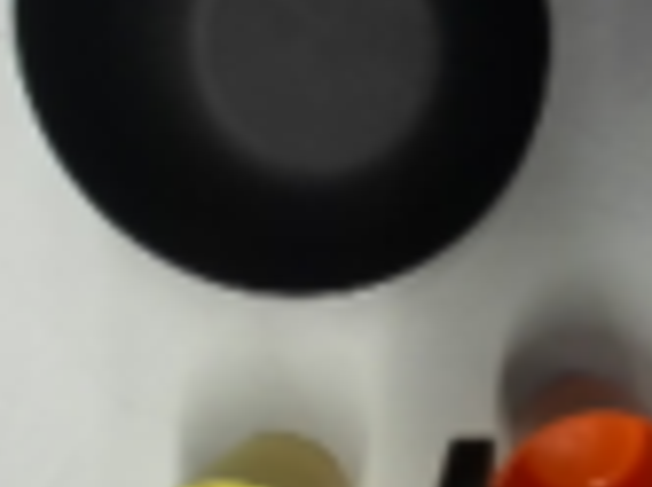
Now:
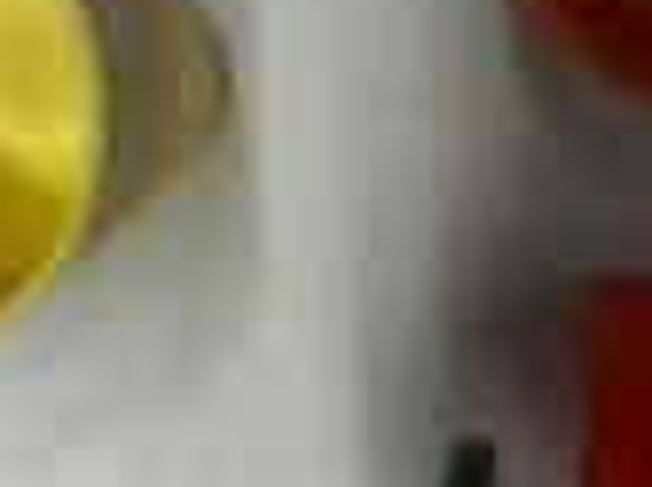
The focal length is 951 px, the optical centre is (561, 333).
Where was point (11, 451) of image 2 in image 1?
out of view
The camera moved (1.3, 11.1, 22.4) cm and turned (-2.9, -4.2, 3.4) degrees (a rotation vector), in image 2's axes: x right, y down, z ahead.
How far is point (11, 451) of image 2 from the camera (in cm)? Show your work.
Same point in image 1: out of view, so can't triangulate
Estimated depth ~ 22.6 cm
